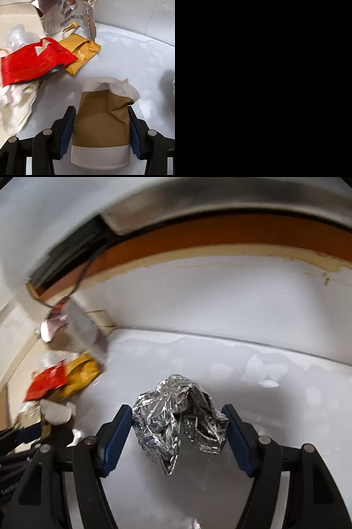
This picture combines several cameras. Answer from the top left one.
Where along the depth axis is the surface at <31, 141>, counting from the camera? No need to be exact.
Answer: 3 inches
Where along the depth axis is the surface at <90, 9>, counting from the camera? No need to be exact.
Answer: 6 inches
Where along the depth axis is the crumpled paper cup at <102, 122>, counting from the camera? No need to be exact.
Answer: 4 inches
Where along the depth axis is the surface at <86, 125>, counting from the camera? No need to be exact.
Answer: 4 inches
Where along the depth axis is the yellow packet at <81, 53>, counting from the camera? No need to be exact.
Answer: 7 inches
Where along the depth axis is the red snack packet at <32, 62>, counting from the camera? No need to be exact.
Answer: 6 inches
